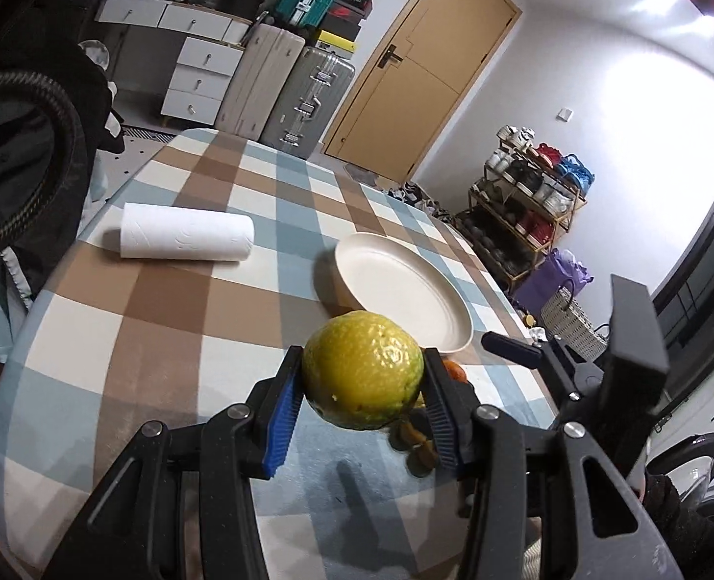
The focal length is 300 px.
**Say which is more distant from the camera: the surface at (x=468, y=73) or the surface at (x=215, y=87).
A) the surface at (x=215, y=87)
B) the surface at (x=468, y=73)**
B) the surface at (x=468, y=73)

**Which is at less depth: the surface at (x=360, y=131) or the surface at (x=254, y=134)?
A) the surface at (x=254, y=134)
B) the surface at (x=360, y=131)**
A) the surface at (x=254, y=134)

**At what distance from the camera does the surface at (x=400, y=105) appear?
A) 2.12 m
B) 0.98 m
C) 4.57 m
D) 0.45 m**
A) 2.12 m

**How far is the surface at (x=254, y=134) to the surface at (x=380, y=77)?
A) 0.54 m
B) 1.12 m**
B) 1.12 m

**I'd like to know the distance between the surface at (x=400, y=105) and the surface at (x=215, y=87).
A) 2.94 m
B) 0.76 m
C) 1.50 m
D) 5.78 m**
C) 1.50 m

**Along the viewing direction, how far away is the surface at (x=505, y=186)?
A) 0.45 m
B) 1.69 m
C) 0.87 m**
B) 1.69 m

